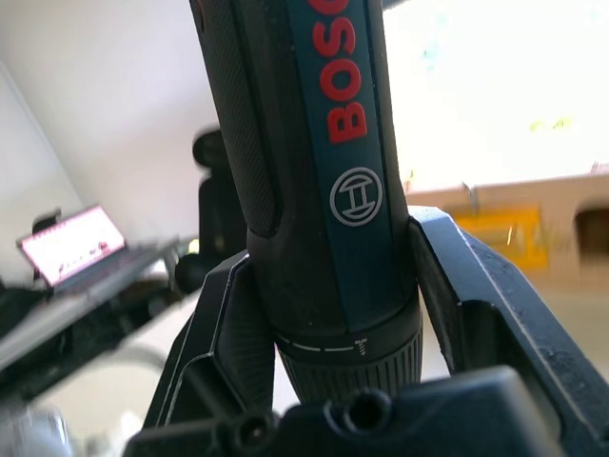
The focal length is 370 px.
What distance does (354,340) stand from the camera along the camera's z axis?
0.257 feet

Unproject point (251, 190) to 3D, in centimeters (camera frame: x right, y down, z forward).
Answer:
(-1.0, -0.7, 7.2)

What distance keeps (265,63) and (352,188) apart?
0.084 feet

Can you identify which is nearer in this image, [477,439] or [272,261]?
[477,439]

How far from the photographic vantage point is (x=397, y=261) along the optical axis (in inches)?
2.99

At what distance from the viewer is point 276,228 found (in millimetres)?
71

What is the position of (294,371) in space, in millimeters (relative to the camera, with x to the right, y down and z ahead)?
(-2, 35, 89)

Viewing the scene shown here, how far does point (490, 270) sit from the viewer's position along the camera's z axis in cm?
6.2

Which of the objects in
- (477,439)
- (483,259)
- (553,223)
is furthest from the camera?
(553,223)

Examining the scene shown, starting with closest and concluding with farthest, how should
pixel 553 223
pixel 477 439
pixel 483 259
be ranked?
pixel 477 439, pixel 483 259, pixel 553 223

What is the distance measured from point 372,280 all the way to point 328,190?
2.1cm

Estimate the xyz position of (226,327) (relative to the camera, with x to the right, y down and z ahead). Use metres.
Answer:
(-0.014, 0.019, 0.068)

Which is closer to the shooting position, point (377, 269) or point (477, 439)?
point (477, 439)

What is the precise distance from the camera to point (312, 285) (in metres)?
0.074

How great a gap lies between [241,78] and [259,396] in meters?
0.060

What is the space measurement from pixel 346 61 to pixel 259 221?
0.033m

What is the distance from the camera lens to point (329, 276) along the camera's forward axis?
0.072 meters

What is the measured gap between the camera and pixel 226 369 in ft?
0.209

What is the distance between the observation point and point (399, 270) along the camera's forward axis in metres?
0.077

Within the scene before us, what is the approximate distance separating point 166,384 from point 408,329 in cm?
5.1

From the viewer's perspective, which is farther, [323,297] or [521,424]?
[323,297]

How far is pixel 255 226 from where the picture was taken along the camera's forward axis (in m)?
0.076
